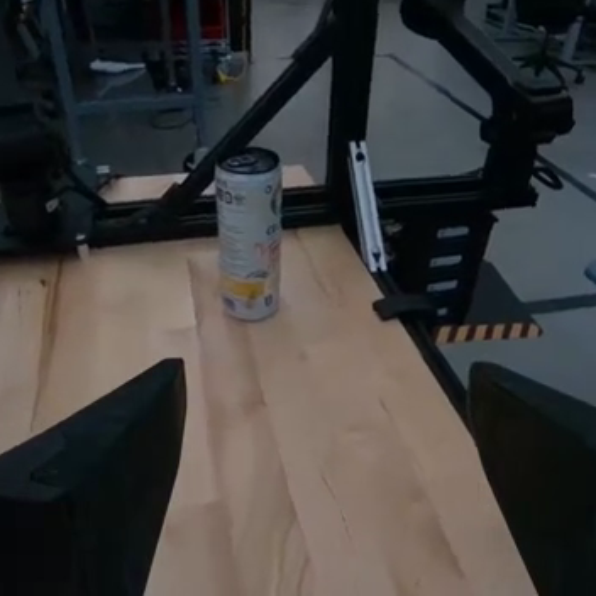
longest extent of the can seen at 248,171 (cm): 16.0
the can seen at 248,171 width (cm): 5.4
